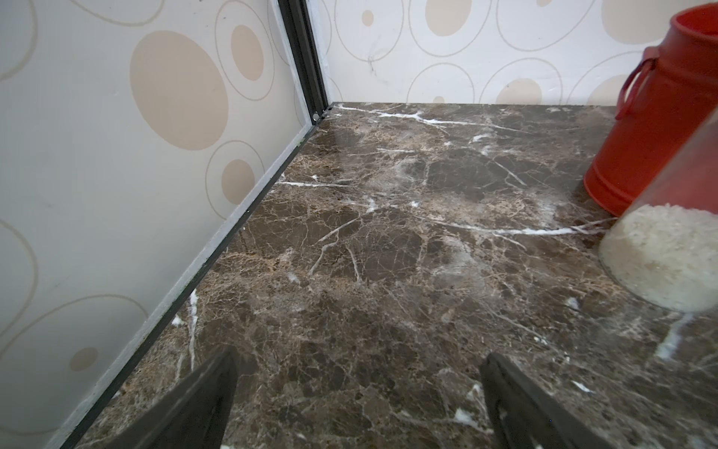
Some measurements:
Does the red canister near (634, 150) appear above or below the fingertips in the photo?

The red canister near (634, 150) appears above the fingertips in the photo.

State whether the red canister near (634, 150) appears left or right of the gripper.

The red canister near (634, 150)? right.

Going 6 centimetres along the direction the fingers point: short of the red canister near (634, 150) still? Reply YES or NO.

YES.

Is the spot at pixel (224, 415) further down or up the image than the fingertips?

In the image, the spot at pixel (224, 415) appears further down.

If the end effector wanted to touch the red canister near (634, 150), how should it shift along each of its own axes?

Move the gripper 20.4 centimetres to the right, 5.0 centimetres up and 12.5 centimetres forward.

